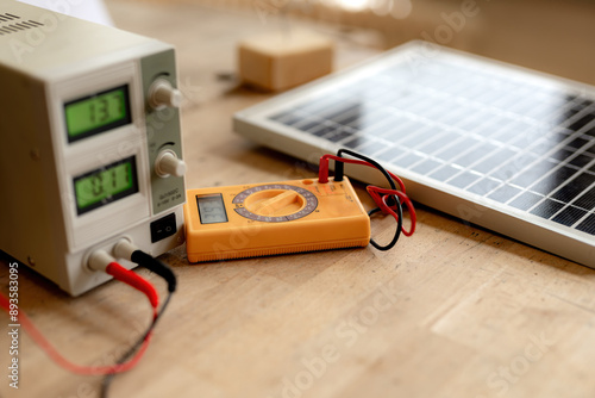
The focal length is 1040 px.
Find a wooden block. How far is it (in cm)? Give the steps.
Position in the image: (285, 58)
Edges: (239, 63), (332, 53)
Span in pixels = √((332 − 239)² + (63 − 53)²) = 94 px
Real span ≈ 8.9 cm
Depth = focal length × real span ÷ span in pixels = 1040 × 8.9 ÷ 94 = 98.5 cm
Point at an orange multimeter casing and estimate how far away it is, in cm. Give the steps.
Position in the image: (273, 218)
Edges: (187, 225), (365, 213)
Span in pixels = √((365 − 187)² + (225 − 213)²) = 178 px
Real span ≈ 12.4 cm
Depth = focal length × real span ÷ span in pixels = 1040 × 12.4 ÷ 178 = 72.4 cm
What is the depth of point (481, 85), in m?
0.95
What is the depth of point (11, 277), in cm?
70.0
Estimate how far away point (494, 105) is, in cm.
90.7
